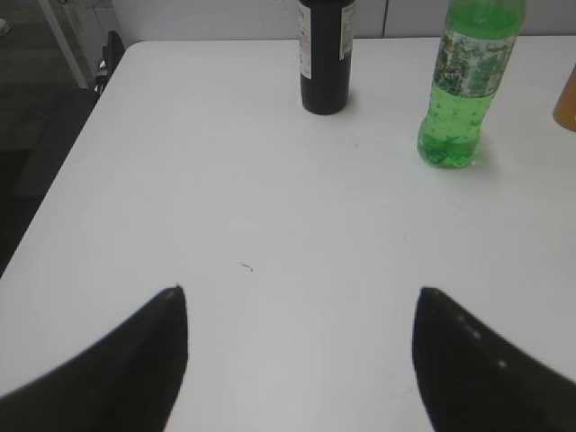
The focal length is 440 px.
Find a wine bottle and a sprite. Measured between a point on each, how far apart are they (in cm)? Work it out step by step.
Wine bottle: pixel (326, 54), depth ≈ 46.1 cm
Sprite: pixel (463, 85), depth ≈ 38.4 cm
Difference in the image plane ≈ 12.5 cm
Depth difference = 46.1 - 38.4 = 7.7 cm
Total distance = √(difference in the image plane² + depth difference²) = √(12.5² + 7.7²) = 14.7 cm
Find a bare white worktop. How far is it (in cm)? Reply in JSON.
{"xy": [271, 226], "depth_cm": 40.3}
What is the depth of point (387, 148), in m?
0.47
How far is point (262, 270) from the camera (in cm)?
37.2
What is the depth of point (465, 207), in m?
0.42
